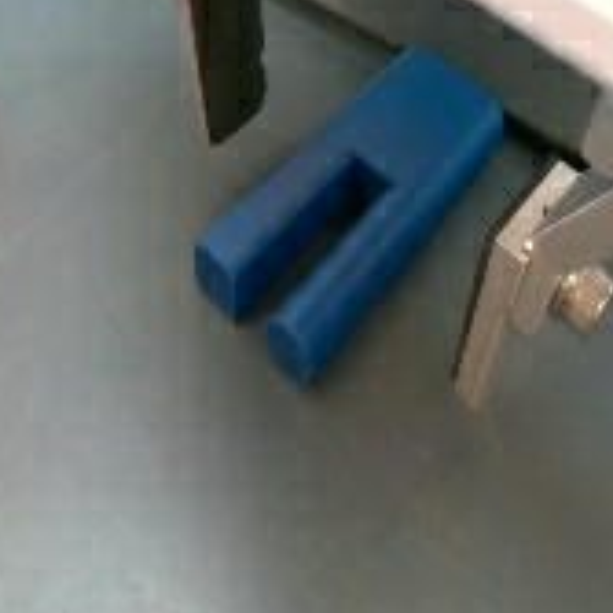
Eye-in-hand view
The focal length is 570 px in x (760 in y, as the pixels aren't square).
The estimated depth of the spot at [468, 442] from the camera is 13.9 cm.
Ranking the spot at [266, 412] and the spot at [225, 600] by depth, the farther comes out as the spot at [266, 412].
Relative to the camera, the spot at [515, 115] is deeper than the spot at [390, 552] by 7.0 cm.
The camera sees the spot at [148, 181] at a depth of 17.7 cm.
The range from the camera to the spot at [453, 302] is 16.1 cm.
